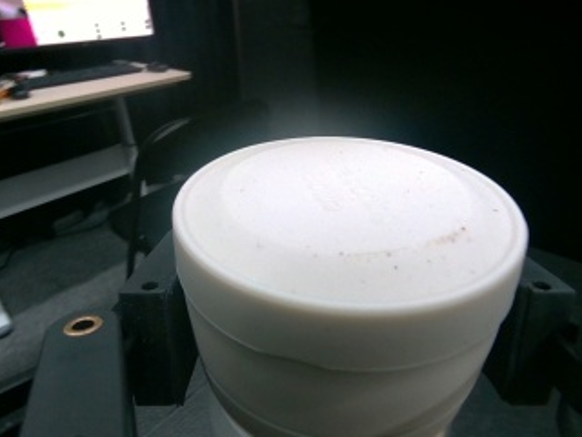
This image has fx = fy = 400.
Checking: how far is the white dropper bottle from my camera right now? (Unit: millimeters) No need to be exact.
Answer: not found
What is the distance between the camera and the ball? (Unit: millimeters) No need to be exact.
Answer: not in frame
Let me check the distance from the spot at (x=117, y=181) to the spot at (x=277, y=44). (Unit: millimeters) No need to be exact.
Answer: 1363
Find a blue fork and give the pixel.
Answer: no blue fork visible
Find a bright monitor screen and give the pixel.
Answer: (x=88, y=19)
